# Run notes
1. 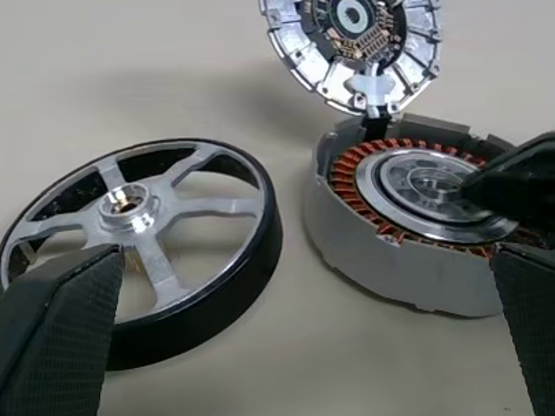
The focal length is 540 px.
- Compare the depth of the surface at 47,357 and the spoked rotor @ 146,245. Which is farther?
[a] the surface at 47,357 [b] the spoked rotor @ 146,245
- [b]
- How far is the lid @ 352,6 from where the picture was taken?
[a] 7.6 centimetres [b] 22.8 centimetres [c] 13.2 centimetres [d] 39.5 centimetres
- [b]
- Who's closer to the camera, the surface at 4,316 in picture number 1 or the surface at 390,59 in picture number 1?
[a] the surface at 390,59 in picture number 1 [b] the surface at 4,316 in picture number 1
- [b]
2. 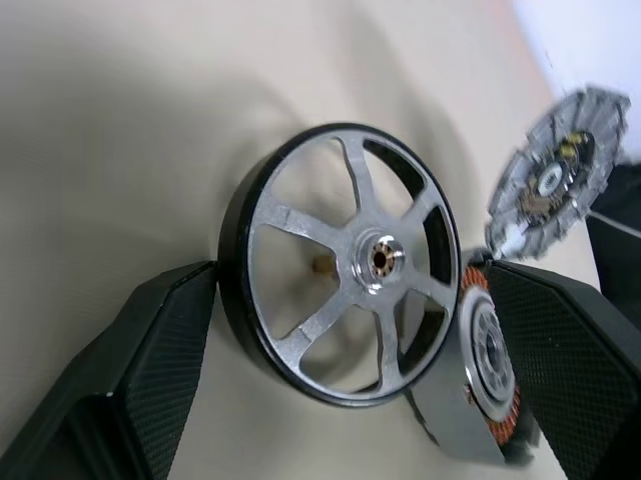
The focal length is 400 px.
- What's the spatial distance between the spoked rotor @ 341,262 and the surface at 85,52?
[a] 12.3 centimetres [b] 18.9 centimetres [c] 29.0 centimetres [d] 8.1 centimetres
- [d]
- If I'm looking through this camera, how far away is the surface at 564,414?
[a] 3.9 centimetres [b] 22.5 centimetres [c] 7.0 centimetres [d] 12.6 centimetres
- [c]
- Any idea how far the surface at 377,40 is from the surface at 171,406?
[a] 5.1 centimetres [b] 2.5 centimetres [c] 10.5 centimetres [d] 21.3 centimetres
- [d]
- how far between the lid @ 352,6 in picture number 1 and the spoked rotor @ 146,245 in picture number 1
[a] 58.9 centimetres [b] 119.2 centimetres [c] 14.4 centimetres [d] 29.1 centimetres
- [c]
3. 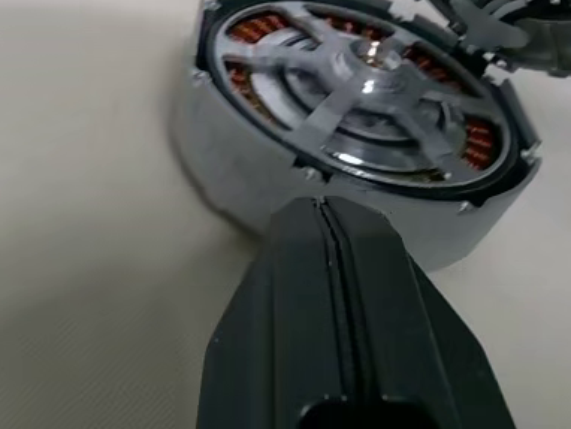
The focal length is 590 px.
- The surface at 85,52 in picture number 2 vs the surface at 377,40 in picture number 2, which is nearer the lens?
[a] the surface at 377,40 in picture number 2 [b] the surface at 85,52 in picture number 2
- [b]
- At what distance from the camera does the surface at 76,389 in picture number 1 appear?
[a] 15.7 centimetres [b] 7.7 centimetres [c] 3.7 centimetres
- [b]
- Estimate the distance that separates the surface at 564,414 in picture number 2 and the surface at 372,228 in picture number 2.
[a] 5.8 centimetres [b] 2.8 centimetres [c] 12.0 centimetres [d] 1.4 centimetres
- [a]
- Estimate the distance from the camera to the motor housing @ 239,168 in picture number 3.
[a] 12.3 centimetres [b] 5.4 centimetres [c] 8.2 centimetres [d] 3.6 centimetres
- [a]
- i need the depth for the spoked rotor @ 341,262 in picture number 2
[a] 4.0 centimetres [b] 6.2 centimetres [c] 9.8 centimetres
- [c]
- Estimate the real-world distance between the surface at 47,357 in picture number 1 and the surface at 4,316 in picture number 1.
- 0.8 centimetres
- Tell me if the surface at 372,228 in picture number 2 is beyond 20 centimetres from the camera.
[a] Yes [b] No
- [b]
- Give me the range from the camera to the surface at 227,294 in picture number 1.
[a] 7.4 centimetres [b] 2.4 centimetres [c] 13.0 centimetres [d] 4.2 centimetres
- [c]
